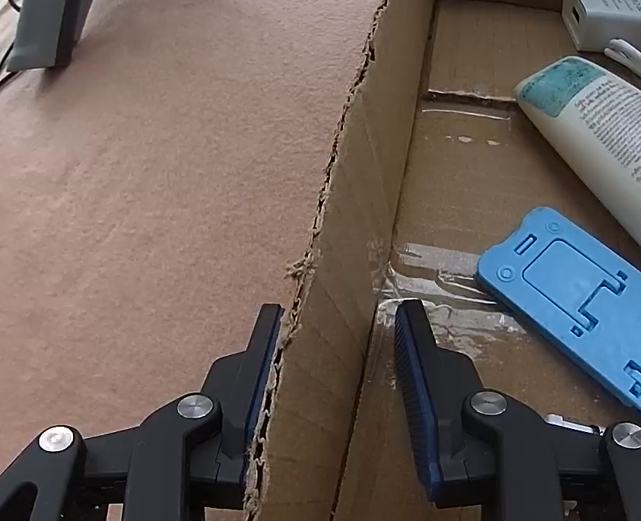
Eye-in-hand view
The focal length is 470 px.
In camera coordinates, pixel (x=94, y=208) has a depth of 7.0 in.
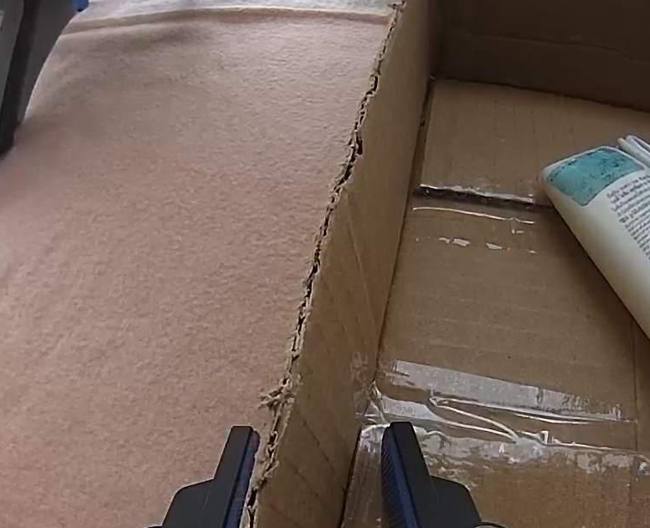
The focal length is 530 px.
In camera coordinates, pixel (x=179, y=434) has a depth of 5.5 in.
